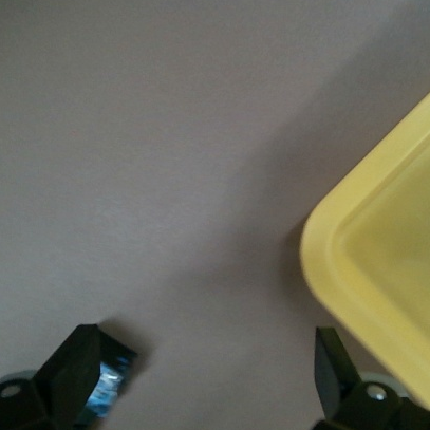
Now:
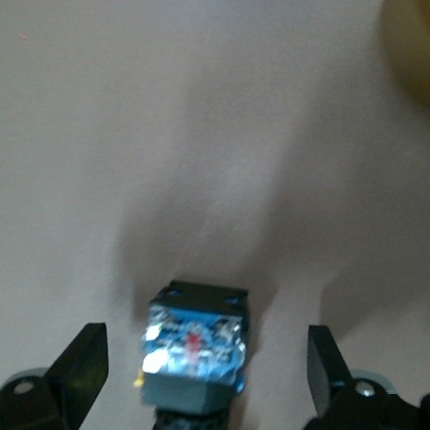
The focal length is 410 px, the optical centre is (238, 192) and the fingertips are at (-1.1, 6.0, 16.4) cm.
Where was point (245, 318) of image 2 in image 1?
[125, 376]
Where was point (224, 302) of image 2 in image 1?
[116, 359]
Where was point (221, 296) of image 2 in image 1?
[117, 354]
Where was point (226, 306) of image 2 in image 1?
[117, 363]
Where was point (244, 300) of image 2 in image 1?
[131, 360]
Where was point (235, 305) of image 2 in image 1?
[123, 364]
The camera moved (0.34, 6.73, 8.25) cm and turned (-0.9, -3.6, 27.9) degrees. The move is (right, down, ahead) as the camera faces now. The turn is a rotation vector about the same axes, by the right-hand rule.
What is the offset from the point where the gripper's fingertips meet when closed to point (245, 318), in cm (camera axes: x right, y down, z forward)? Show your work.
In image 1: (125, 376)
Lens distortion: small
Without the rotation = (125, 376) rotated by (0.9, 3.6, -27.9) degrees = (248, 392)
Parallax in y = 392 - 318 = 74 px
Pixels from centre = 392 - 192 = 200 px
Depth = (focal length * move down - pixels from centre * move ahead) / parallax = (410 * 6.73 - 200 * 8.25) / 74 = (2759.3 - 1650) / 74 = 1109.3 / 74 = 15.0 cm
Right of the camera = (x - centre x) * depth / focal length = (245 - 238) * 15.0 / 410 = 0.3 cm
Down from the camera = (y - centre y) * depth / focal length = (318 - 192) * 15.0 / 410 = 4.6 cm
Offset = (right, down, depth) - fingertips = (0.3, 4.6, 15.0) - (-1.1, 6.0, 16.4) = (1.4, -1.4, -1.4) cm
Would closing now pinch that exact spot? maybe
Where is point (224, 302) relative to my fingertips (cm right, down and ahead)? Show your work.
In image 1: (116, 359)
Lens distortion: small
Without the rotation = (116, 359) rotated by (0.9, 3.6, -27.9) degrees = (232, 381)
Parallax in y = 381 - 302 = 79 px
Pixels from centre = 381 - 192 = 189 px
Depth = (focal length * move down - pixels from centre * move ahead) / parallax = (410 * 6.73 - 189 * 8.25) / 79 = (2759.3 - 1559.25) / 79 = 1200.05 / 79 = 15.2 cm
Right of the camera = (x - centre x) * depth / focal length = (224 - 238) * 15.2 / 410 = -0.5 cm
Down from the camera = (y - centre y) * depth / focal length = (302 - 192) * 15.2 / 410 = 4.1 cm
Offset = (right, down, depth) - fingertips = (-0.5, 4.1, 15.2) - (-1.1, 6.0, 16.4) = (0.6, -1.9, -1.2) cm
Would closing now pinch that exact spot? no
